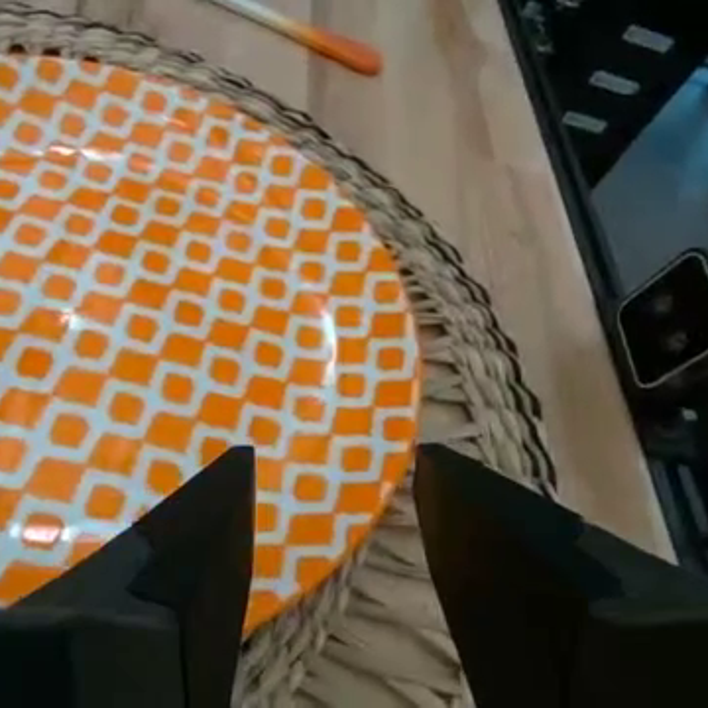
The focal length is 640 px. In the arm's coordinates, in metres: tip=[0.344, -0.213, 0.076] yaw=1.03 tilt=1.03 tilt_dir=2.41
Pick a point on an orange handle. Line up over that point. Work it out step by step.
Orange handle: pixel (323, 40)
Spot straight below the gripper: (236, 596)
Error right in the image ≈ 0.038 m
Error up in the image ≈ 0.308 m
Image right, in the arm's axes = (cos(yaw), sin(yaw)) = (cos(1.03), sin(1.03)) = (0.515, 0.857)
Image up, in the arm's axes = (-sin(yaw), cos(yaw)) = (-0.857, 0.515)
Move = error right · image right + error up · image up = 0.038 · (0.515, 0.857) + 0.308 · (-0.857, 0.515) = (-0.244, 0.191) m
Target = tip + move = (0.344, -0.213) + (-0.244, 0.191) = (0.100, -0.022) m
Length of the move = √((-0.244)² + 0.191²) = 0.310 m
Already lined up (within 0.02 m)? 0.310 ≥ 0.02, so no
